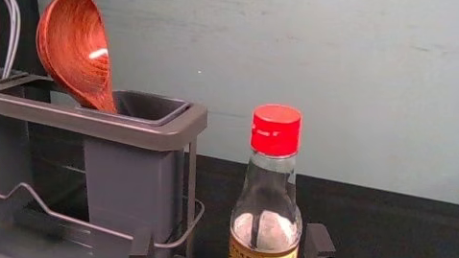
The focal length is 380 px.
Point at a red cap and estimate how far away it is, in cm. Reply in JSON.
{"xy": [276, 127], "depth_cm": 20.8}
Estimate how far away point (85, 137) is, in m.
0.249
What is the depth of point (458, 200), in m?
0.739
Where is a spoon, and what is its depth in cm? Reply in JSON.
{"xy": [71, 35], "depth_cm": 24.6}
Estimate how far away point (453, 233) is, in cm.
39.4
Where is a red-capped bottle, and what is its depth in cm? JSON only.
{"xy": [265, 222], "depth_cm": 22.1}
